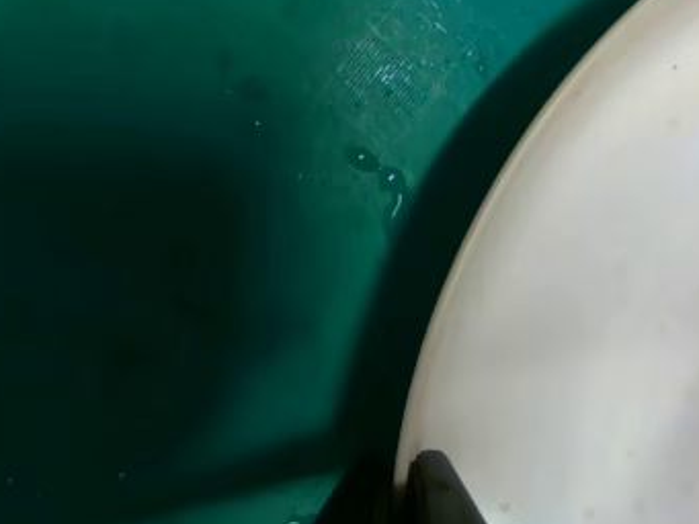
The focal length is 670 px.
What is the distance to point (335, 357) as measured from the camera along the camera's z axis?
0.103 m

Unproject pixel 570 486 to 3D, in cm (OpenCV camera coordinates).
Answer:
(3.7, 3.8, 11.0)

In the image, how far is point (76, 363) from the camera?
0.318 ft

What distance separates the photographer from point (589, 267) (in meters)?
0.105

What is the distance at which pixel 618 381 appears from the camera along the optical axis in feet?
0.359

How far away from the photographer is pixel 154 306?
0.098 m

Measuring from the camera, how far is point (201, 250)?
0.097 meters

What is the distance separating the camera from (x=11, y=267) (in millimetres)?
94

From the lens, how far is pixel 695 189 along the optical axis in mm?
107

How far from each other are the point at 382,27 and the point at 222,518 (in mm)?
78

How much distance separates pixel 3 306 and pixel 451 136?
0.068 m

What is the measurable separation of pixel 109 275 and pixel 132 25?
3.4cm

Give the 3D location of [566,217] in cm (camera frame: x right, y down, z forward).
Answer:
(3.5, -0.7, 10.3)

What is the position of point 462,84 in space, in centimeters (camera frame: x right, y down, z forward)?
(1.7, -2.7, 10.0)

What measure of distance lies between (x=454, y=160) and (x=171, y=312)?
0.048m

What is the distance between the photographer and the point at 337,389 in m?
0.104

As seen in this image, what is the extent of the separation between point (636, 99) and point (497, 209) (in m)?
0.029
